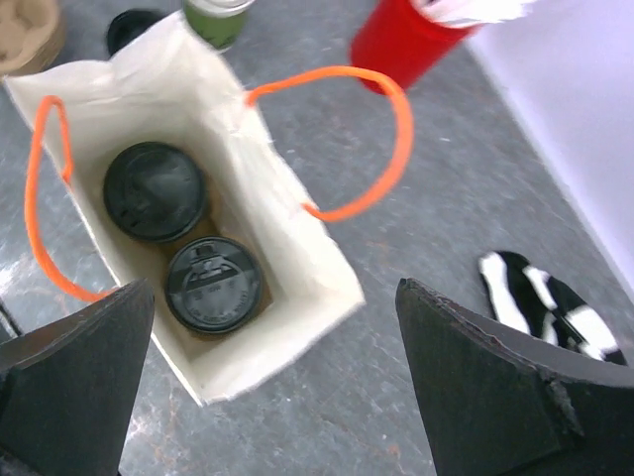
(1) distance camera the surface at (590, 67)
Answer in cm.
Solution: about 57.8 centimetres
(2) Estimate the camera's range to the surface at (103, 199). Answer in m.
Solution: about 0.350 metres
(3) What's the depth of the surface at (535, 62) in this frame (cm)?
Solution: about 62.7 centimetres
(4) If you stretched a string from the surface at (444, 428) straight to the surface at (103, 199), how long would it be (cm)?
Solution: about 33.1 centimetres
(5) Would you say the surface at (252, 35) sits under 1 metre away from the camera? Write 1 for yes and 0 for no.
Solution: 1
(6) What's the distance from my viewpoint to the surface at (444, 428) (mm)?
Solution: about 111 millimetres
